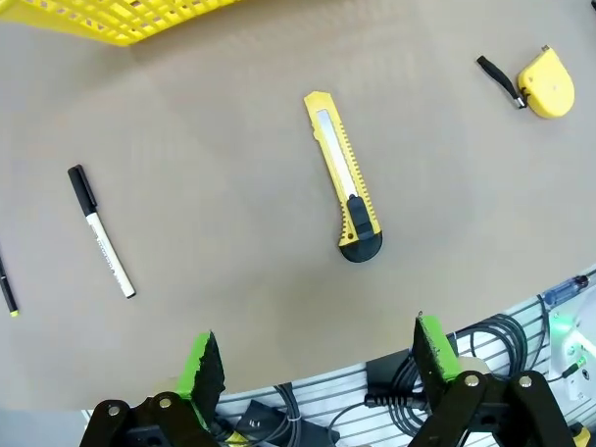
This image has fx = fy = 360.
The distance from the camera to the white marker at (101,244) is 30 cm.
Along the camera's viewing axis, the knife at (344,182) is 29 cm out.
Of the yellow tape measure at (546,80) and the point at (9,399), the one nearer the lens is the yellow tape measure at (546,80).
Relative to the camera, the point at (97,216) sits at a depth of 30 cm.
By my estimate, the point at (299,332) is 31 cm from the camera.
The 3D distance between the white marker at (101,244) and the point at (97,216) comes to 3 cm.
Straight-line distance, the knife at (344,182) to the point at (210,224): 12 cm.
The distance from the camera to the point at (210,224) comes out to 30 cm.
